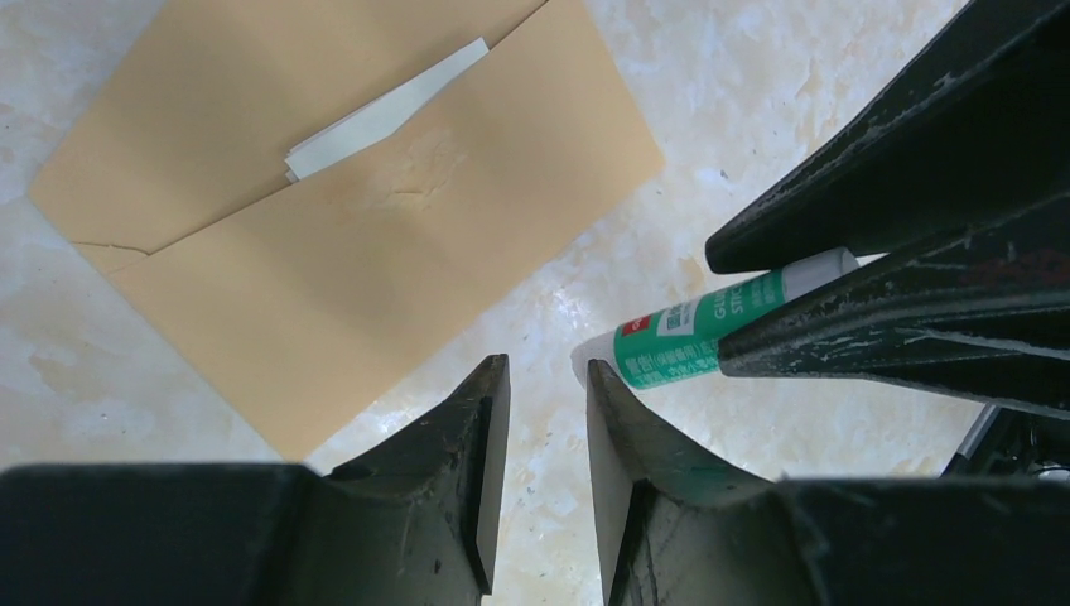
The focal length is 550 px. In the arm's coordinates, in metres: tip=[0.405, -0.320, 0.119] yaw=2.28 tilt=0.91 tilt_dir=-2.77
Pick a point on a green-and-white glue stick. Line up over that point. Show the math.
Green-and-white glue stick: at (659, 350)
Spot straight below the gripper: (453, 340)
Error right in the picture ~ 0.021 m
Error up in the picture ~ 0.009 m
Picture right, in the arm's axes = (cos(yaw), sin(yaw)) = (cos(2.28), sin(2.28)) = (-0.651, 0.759)
Picture up, in the arm's axes = (-sin(yaw), cos(yaw)) = (-0.759, -0.651)
Move = error right * picture right + error up * picture up = 0.021 * (-0.651, 0.759) + 0.009 * (-0.759, -0.651) = (-0.021, 0.010) m
New position = tip + move = (0.405, -0.320) + (-0.021, 0.010) = (0.384, -0.310) m
Distance to move = sqrt((-0.021)**2 + 0.010**2) = 0.023 m
Lined up to begin with (within 0.02 m)? 0.023 >= 0.02, so no
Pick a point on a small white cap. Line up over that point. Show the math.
Small white cap: at (823, 268)
Spot straight below the gripper: (453, 340)
Error right in the picture ~ 0.029 m
Error up in the picture ~ 0.028 m
Picture right, in the arm's axes = (cos(yaw), sin(yaw)) = (cos(2.28), sin(2.28)) = (-0.651, 0.759)
Picture up, in the arm's axes = (-sin(yaw), cos(yaw)) = (-0.759, -0.651)
Move = error right * picture right + error up * picture up = 0.029 * (-0.651, 0.759) + 0.028 * (-0.759, -0.651) = (-0.040, 0.004) m
New position = tip + move = (0.405, -0.320) + (-0.040, 0.004) = (0.365, -0.316) m
Distance to move = sqrt((-0.040)**2 + 0.004**2) = 0.040 m
Lined up to begin with (within 0.02 m)? 0.040 >= 0.02, so no
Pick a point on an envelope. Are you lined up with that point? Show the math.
Envelope: at (309, 293)
Spot straight below the gripper: (453, 340)
Error right in the picture ~ -0.058 m
Error up in the picture ~ 0.020 m
Picture right, in the arm's axes = (cos(yaw), sin(yaw)) = (cos(2.28), sin(2.28)) = (-0.651, 0.759)
Picture up, in the arm's axes = (-sin(yaw), cos(yaw)) = (-0.759, -0.651)
Move = error right * picture right + error up * picture up = -0.058 * (-0.651, 0.759) + 0.020 * (-0.759, -0.651) = (0.023, -0.057) m
New position = tip + move = (0.405, -0.320) + (0.023, -0.057) = (0.428, -0.377) m
Distance to move = sqrt(0.023**2 + (-0.057)**2) = 0.061 m
Lined up (within 0.02 m)? 0.061 >= 0.02, so no
